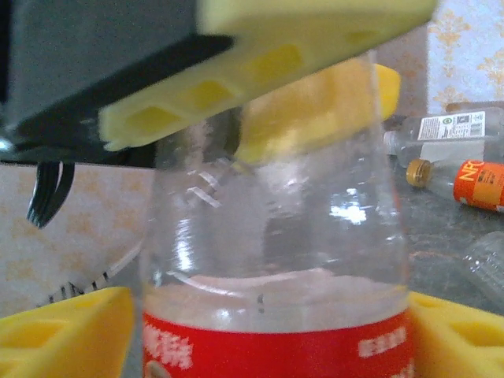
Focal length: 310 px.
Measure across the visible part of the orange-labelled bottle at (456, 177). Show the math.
Real size: about 5.1 cm
Edges: (454, 199), (459, 161)
Size in pixels = sqrt((459 - 454)^2 + (199 - 161)^2) = 38 px
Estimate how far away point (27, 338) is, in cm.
7.0
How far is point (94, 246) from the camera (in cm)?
70.2
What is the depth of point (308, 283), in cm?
6.2
